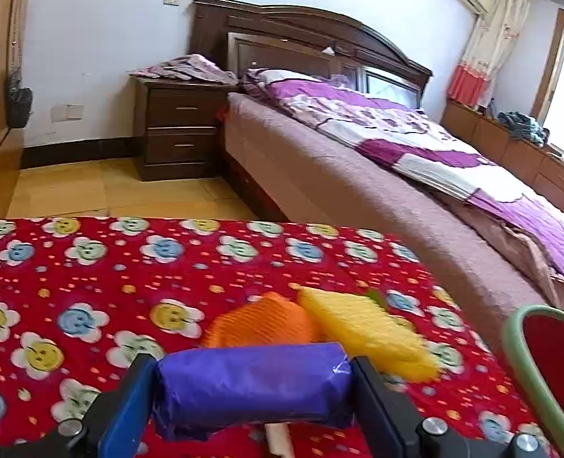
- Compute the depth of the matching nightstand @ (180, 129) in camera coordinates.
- 156.5cm.
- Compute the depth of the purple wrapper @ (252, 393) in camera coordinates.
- 9.4cm.
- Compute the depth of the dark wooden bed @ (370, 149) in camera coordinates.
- 119.6cm.
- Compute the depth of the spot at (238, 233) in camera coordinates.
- 35.9cm.
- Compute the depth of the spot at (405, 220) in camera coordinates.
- 86.2cm.
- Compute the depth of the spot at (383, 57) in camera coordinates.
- 233.9cm.
